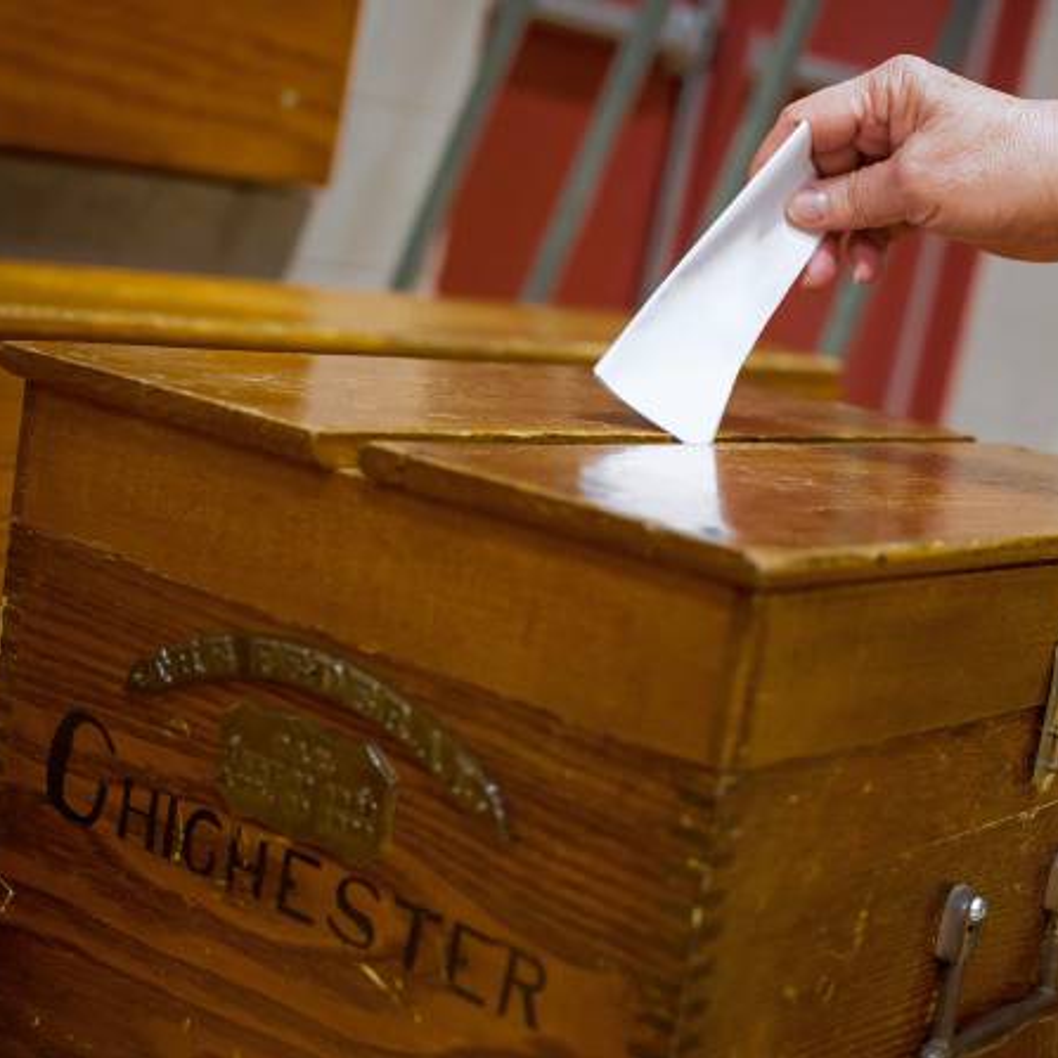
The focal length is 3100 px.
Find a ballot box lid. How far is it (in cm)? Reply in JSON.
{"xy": [398, 401], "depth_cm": 128.1}
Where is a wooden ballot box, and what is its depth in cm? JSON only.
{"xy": [571, 782], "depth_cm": 113.3}
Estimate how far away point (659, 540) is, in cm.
109.0
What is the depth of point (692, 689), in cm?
110.0
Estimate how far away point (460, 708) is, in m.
1.153
